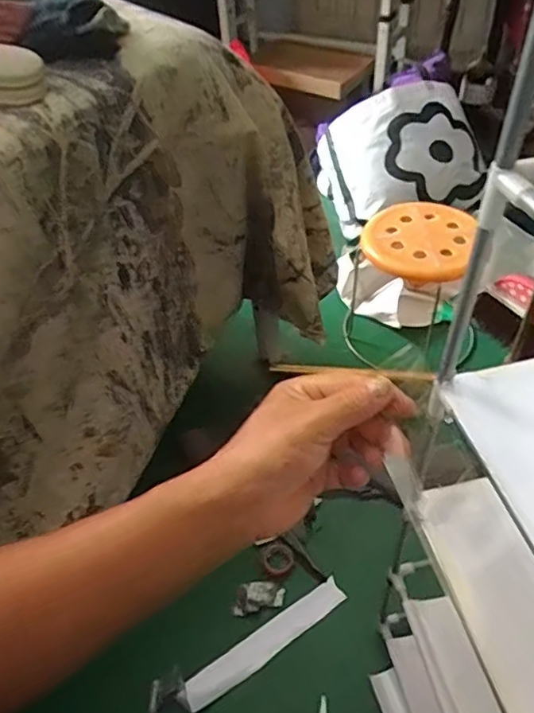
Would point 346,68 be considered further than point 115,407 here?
Yes

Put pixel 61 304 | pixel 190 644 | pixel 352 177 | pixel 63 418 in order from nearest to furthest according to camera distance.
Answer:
pixel 61 304
pixel 63 418
pixel 190 644
pixel 352 177

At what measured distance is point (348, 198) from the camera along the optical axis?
1.318 m

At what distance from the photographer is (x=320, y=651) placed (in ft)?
2.668

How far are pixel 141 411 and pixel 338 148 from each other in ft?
2.848

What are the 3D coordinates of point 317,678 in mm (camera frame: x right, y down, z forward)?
(70, 446, 794)

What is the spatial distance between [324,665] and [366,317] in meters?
0.727

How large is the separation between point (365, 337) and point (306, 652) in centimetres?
69.5

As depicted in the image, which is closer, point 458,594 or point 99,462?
point 458,594

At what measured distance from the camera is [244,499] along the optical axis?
352 mm

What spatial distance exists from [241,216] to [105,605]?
1.820ft

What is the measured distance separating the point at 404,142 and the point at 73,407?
961mm

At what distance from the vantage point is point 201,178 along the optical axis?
709 mm

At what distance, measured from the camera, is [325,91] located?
63.91 inches

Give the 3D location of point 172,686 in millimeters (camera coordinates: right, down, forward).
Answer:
(-129, 448, 779)

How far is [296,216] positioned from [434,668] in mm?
594

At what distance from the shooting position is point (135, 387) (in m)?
0.725

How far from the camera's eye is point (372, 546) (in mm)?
906

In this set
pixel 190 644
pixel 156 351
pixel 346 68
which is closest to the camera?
pixel 156 351

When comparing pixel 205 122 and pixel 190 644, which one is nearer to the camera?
pixel 205 122

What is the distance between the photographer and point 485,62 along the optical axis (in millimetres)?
1495

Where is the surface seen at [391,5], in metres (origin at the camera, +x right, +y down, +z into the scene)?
(0.326, -0.917, 1.483)

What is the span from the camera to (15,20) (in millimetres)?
559
